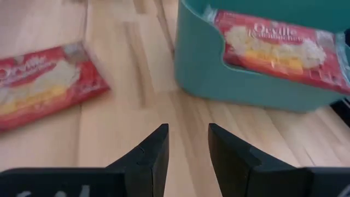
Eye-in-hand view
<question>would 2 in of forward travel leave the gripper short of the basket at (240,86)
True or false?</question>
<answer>True.</answer>
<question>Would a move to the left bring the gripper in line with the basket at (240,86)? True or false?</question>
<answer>False.</answer>
